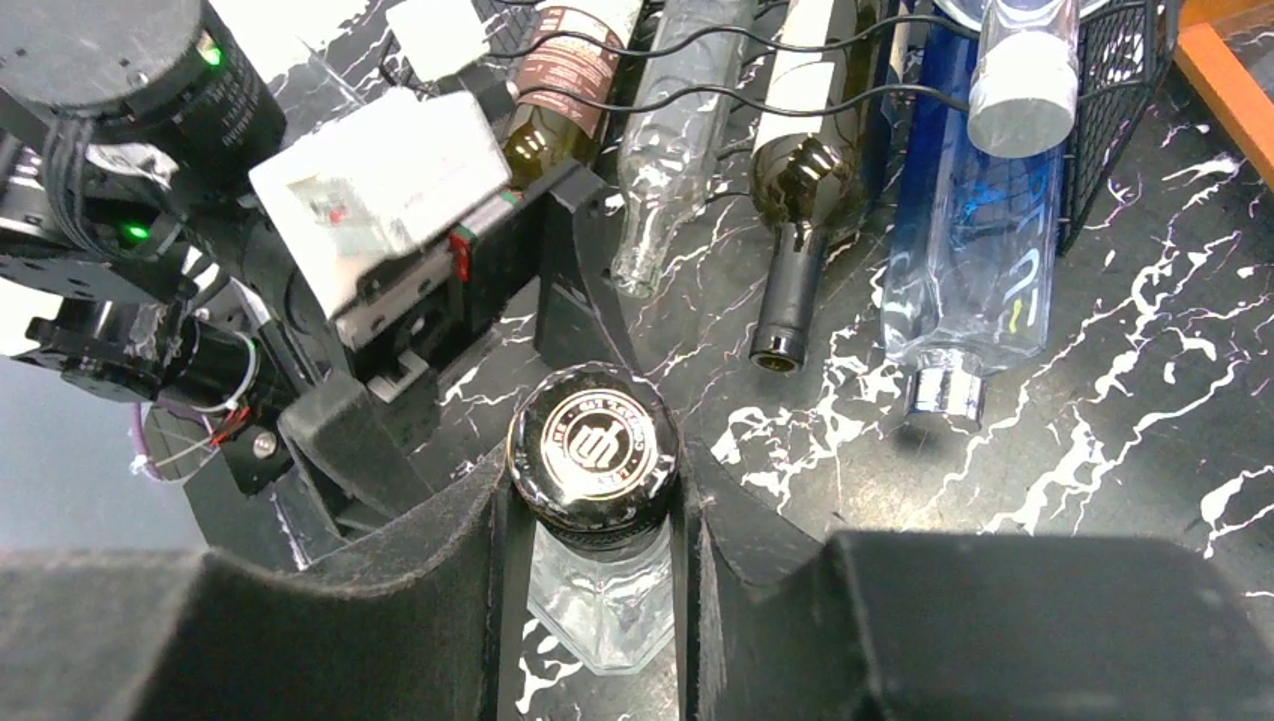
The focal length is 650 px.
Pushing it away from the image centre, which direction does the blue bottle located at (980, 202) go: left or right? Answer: Right
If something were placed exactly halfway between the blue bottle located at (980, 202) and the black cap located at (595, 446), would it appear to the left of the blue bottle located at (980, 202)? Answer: Yes
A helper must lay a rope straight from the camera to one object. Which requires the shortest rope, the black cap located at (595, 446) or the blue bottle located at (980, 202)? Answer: The black cap
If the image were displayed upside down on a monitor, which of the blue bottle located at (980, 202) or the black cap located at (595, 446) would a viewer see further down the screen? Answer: The blue bottle
